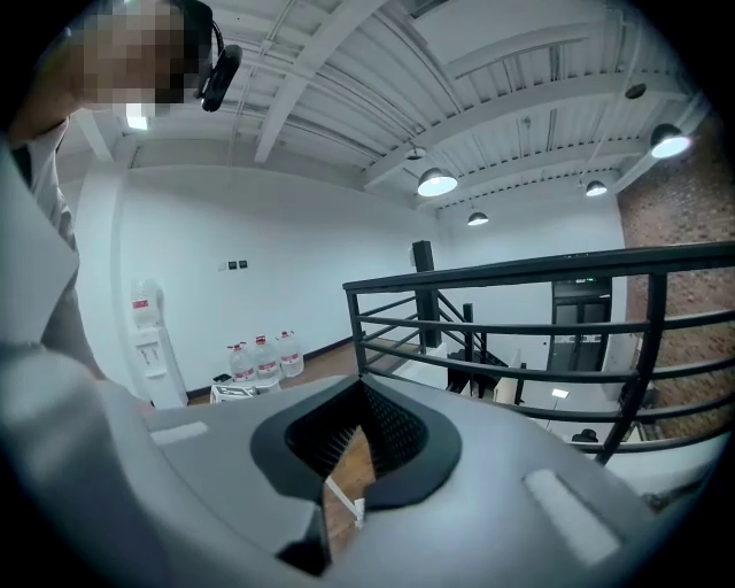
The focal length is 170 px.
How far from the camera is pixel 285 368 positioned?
1.806 metres

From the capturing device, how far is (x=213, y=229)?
4.955 ft

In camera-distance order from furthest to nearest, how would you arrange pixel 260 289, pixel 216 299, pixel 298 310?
pixel 298 310, pixel 260 289, pixel 216 299

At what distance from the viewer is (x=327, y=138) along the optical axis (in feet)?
6.227

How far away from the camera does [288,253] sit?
6.978ft

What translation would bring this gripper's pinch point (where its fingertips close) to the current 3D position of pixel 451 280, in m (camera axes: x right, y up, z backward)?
(0.344, 0.090, -0.519)

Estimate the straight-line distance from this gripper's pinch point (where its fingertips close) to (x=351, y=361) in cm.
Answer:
216.3

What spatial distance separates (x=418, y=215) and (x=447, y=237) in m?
1.545

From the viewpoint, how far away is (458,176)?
3.210 m

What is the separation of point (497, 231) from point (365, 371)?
5.323m

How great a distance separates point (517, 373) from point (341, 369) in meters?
1.761

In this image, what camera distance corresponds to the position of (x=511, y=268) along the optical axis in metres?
0.459

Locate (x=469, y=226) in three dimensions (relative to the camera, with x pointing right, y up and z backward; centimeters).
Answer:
(320.4, 194.9, -465.9)

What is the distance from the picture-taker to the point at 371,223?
314.0 centimetres

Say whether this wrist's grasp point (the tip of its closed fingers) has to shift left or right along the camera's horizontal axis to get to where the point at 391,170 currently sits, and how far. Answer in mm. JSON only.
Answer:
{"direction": "right", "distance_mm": 441}

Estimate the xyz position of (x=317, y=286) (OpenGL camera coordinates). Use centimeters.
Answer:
(-66.6, 5.3, -239.0)

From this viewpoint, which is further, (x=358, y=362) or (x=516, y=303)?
(x=516, y=303)

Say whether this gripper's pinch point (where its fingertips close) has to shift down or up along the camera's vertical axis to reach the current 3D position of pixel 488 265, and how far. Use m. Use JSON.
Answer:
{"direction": "up", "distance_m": 0.138}

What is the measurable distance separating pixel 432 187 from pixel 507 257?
3836mm

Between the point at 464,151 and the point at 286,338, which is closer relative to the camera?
the point at 286,338

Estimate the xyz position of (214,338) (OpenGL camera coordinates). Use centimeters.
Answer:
(-164.3, -52.5, -150.0)

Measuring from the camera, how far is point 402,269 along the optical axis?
3.751 m

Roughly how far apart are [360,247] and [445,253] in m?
3.708

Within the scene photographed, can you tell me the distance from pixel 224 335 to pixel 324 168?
2775 millimetres

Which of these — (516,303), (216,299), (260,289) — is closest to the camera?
(216,299)

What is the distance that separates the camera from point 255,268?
6.079 feet

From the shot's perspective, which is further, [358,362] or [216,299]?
[216,299]
